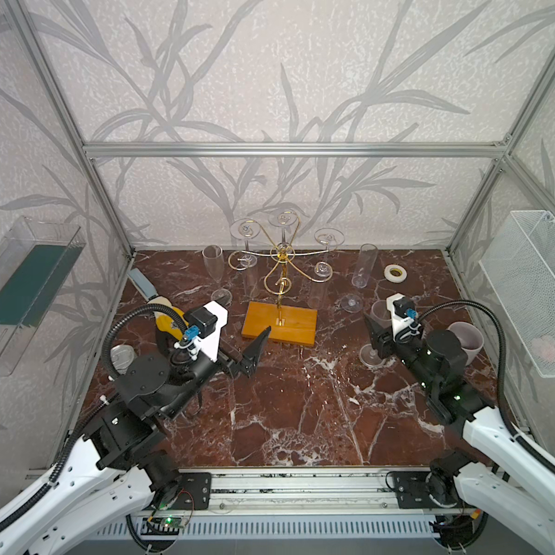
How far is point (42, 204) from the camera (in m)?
0.835
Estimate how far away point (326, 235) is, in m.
0.803
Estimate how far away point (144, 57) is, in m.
0.807
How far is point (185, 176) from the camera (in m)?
1.054
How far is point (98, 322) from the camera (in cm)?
109.1
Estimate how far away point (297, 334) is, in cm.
99.4
